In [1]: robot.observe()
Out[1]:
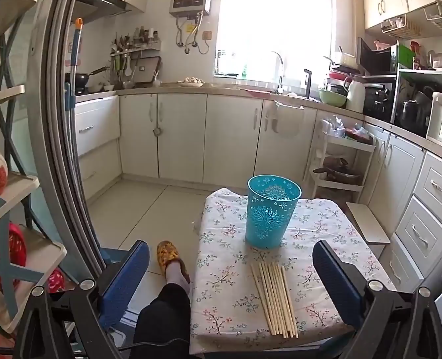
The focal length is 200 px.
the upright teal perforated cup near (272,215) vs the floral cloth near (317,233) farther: floral cloth
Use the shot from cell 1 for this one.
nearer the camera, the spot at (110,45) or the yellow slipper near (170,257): yellow slipper near (170,257)
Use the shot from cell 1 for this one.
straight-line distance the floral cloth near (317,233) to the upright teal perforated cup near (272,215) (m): 0.22
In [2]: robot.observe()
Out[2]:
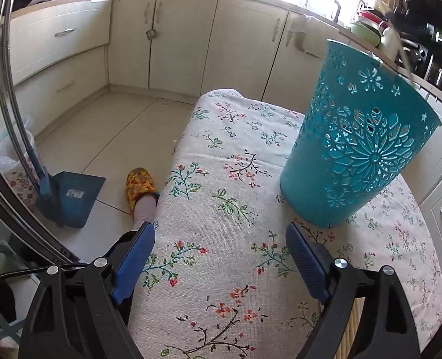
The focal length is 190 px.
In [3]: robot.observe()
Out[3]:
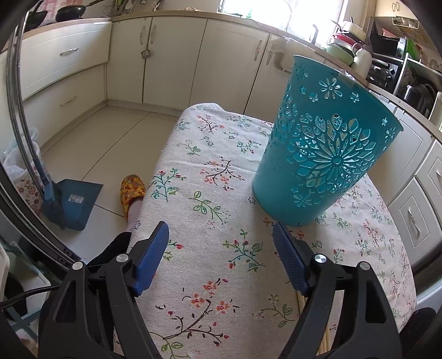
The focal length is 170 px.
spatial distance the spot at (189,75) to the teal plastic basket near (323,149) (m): 1.05
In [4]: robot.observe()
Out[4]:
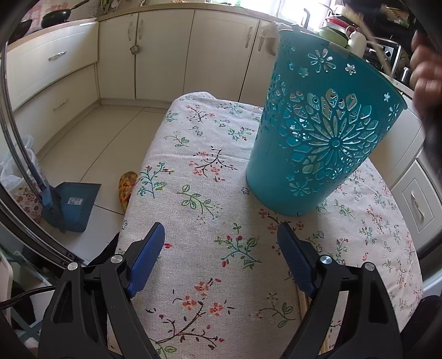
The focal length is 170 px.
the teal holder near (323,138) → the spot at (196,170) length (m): 0.13
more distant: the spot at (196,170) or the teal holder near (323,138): spot at (196,170)
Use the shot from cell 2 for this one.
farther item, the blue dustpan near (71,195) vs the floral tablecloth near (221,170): blue dustpan
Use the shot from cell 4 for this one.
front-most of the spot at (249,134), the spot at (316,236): spot at (316,236)
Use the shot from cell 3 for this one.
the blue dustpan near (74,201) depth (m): 0.50
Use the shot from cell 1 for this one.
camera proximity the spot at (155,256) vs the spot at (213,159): spot at (155,256)
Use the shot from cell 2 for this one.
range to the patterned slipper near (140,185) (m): 0.57
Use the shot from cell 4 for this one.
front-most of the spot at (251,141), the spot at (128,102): spot at (251,141)
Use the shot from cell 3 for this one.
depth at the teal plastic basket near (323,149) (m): 0.11
